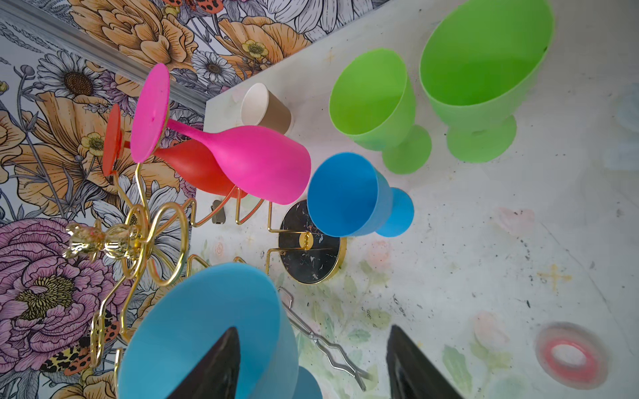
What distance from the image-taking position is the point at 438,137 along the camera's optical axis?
332 millimetres

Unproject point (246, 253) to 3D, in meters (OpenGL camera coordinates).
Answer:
(-0.171, -0.101, -0.572)

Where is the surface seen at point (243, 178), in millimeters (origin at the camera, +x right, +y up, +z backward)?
(-76, 33, -243)

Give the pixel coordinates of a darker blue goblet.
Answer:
[348,197]

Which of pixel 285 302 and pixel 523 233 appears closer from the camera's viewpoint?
pixel 523 233

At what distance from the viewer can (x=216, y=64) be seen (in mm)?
641

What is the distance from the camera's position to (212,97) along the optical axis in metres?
0.81

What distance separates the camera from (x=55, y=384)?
1.823 feet

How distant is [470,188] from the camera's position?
0.989ft

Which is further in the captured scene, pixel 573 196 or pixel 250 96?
pixel 250 96

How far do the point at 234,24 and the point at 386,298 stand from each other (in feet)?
2.04

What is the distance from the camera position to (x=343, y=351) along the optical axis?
0.39m

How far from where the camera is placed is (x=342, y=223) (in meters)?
0.27

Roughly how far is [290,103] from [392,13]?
0.25 m

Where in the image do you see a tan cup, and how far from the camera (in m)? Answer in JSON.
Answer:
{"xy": [268, 109], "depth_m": 0.440}

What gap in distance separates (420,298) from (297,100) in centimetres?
44.9

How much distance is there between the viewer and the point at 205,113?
786 millimetres

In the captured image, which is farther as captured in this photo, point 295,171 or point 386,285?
point 386,285

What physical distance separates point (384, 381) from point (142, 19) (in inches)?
33.35
